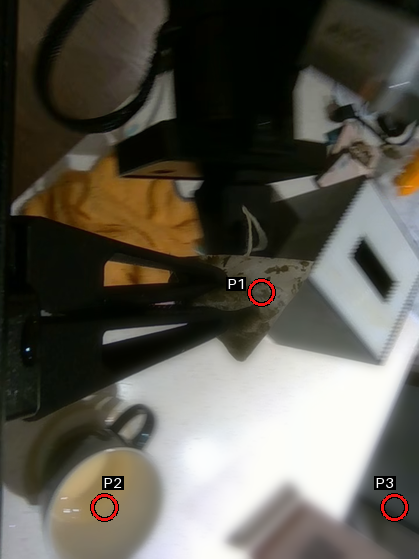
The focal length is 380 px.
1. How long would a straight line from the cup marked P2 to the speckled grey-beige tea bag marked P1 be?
Roughly 12.5 in
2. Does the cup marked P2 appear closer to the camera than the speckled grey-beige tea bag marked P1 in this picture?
No
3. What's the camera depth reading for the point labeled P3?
Roughly 54.5 in
